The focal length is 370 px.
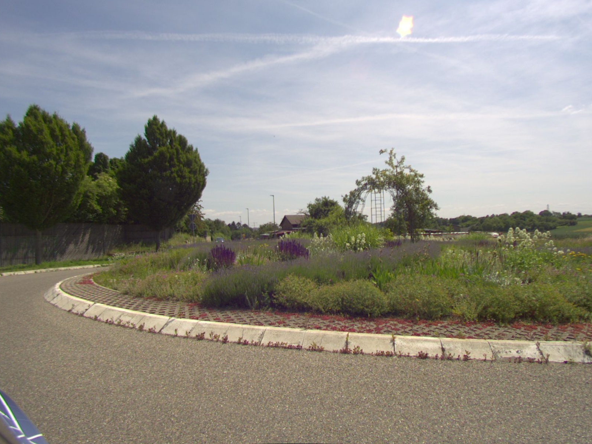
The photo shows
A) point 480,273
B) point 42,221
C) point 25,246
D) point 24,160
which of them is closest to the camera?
point 480,273

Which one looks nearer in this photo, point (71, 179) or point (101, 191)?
point (71, 179)

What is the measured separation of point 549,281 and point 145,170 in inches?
1083

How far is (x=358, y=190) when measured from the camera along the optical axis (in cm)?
1526

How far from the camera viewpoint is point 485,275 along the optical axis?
5917 mm

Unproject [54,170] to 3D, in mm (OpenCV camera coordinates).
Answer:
(-13728, -2858, 21056)

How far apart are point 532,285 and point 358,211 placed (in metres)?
10.2

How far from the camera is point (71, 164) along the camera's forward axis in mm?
21505

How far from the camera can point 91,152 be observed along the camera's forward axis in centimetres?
2363

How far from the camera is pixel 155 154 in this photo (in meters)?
28.4

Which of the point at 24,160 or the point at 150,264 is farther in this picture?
the point at 24,160

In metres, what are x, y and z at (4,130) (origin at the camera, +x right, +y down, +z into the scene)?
(-16.32, -5.01, 20.75)

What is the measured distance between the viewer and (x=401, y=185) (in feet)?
46.8

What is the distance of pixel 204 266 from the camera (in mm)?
8425

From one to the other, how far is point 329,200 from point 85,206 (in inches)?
1721

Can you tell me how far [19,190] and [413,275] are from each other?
2242 centimetres

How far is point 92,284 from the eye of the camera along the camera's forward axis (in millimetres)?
8853

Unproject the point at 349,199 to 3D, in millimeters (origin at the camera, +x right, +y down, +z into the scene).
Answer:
(2213, -902, 15164)

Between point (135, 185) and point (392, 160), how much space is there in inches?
840

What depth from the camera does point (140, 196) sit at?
27738 mm

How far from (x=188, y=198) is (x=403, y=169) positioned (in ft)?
66.9

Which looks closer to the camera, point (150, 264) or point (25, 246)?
point (150, 264)

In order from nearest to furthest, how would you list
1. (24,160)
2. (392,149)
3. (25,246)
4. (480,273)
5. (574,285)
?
1. (574,285)
2. (480,273)
3. (392,149)
4. (24,160)
5. (25,246)
